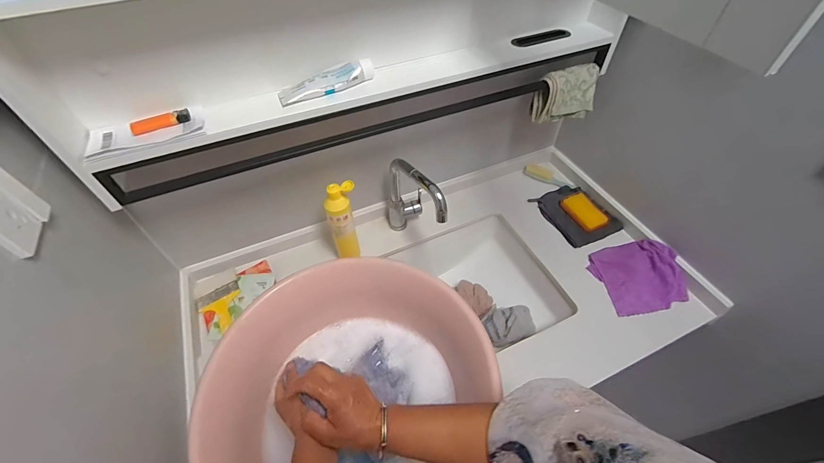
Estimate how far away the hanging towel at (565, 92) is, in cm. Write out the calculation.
Edges: (534, 93), (594, 93)
Actual size ≈ 13.3 cm
Size in the image = 594 − 534 = 60 px
Focal length ≈ 360 px
Distance from the camera = focal length × actual size / size in the image = 360 × 13.3 / 60 = 79.8 cm
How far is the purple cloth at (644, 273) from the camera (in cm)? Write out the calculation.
Edges: (589, 272), (674, 252)
Actual size ≈ 19.8 cm
Size in the image = √((674 − 589)² + (272 − 252)²) = 87 px
Distance from the camera = focal length × actual size / size in the image = 360 × 19.8 / 87 = 81.9 cm
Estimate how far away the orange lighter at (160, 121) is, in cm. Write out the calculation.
Edges: (130, 130), (190, 113)
Actual size ≈ 9.6 cm
Size in the image = √((190 − 130)² + (130 − 113)²) = 62 px
Distance from the camera = focal length × actual size / size in the image = 360 × 9.6 / 62 = 55.7 cm
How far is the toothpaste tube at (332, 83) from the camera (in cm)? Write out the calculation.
Edges: (278, 99), (373, 67)
Actual size ≈ 16.5 cm
Size in the image = √((373 − 278)² + (99 − 67)²) = 100 px
Distance from the camera = focal length × actual size / size in the image = 360 × 16.5 / 100 = 59.4 cm
